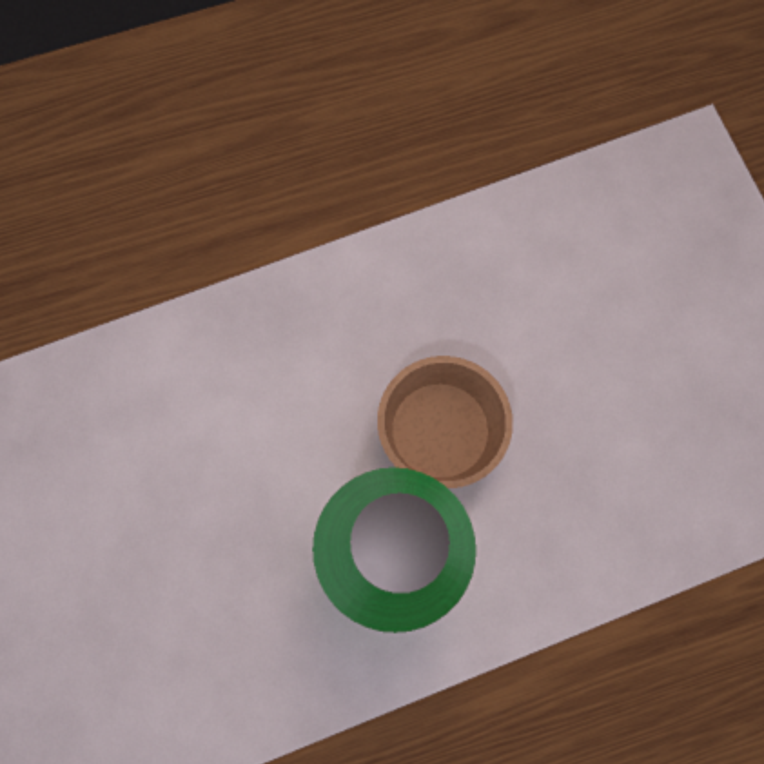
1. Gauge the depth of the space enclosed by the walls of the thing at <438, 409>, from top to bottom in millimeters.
21
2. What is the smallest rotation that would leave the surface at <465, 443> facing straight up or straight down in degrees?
0
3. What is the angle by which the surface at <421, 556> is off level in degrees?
0
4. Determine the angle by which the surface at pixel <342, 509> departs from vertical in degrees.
32
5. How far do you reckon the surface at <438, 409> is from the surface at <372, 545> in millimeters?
149
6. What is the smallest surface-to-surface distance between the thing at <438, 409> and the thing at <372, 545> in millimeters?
6
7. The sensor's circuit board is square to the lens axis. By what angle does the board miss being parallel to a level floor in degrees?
15
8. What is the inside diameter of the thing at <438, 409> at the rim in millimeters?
55
